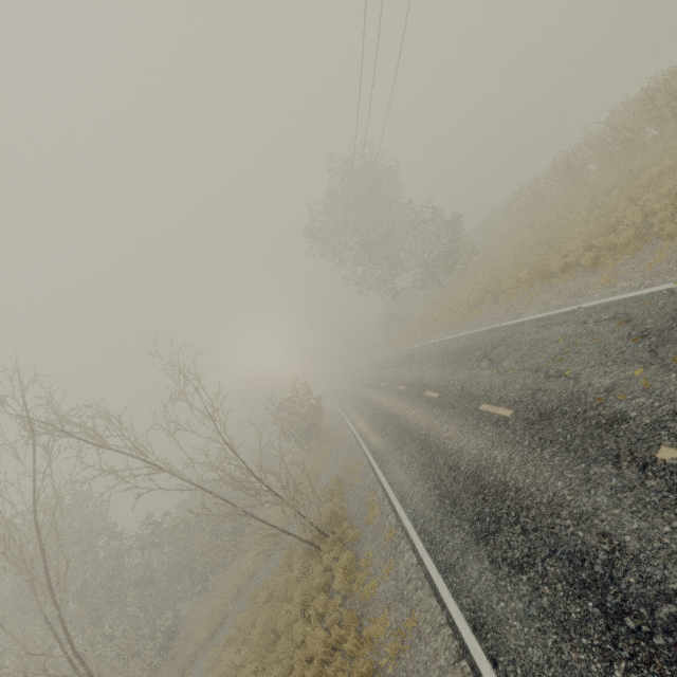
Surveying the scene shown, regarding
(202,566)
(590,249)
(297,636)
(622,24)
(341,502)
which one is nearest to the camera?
(297,636)

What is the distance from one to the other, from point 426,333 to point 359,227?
10104mm

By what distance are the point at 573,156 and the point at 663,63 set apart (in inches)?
579

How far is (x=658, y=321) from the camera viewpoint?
6168 mm

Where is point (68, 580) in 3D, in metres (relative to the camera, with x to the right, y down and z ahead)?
(-13.22, 11.83, 16.56)

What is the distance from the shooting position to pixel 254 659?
10.2 m

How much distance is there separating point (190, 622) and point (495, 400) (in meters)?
24.0

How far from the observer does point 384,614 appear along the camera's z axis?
23.4 feet

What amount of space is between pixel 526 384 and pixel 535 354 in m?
1.16

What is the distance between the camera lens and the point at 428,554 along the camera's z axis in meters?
7.01

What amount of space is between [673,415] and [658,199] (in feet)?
28.5

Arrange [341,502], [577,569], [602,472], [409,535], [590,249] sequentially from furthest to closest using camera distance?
[341,502] > [590,249] > [409,535] > [602,472] > [577,569]

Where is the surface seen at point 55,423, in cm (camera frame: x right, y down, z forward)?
(-824, 248, 985)

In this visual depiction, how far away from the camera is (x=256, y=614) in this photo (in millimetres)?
12734

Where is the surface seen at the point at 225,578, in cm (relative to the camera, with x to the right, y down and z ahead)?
(-713, 1517, 2144)

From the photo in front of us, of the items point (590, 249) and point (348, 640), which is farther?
point (590, 249)

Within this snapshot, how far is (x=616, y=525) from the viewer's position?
167 inches

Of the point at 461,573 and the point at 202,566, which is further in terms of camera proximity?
the point at 202,566

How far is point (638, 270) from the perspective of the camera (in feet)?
27.0

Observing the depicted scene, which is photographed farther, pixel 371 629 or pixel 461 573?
pixel 371 629
